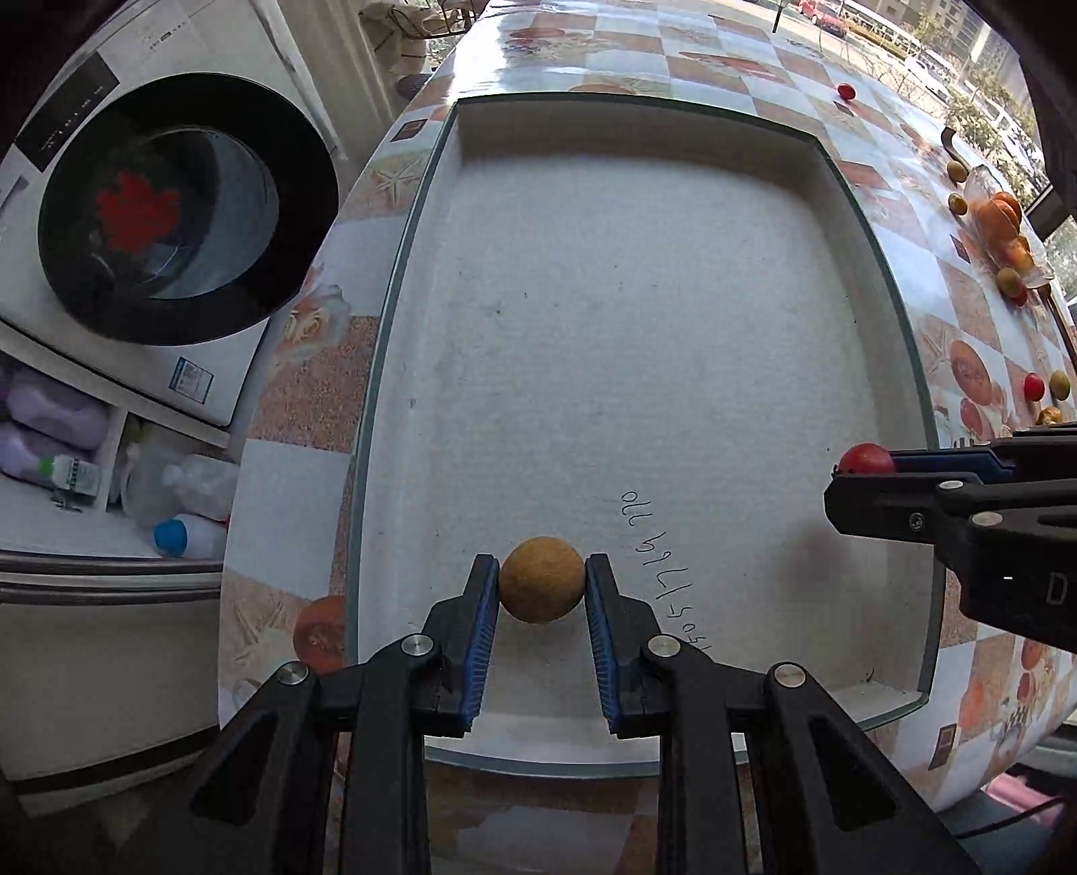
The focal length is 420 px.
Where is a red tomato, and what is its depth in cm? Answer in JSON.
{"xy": [865, 457], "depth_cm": 10.3}
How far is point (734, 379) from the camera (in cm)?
14.9
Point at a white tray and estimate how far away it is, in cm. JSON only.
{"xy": [645, 323], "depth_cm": 15.7}
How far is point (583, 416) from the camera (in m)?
0.150
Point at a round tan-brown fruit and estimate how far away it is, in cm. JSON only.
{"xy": [540, 584], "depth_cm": 10.8}
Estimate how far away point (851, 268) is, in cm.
15.2
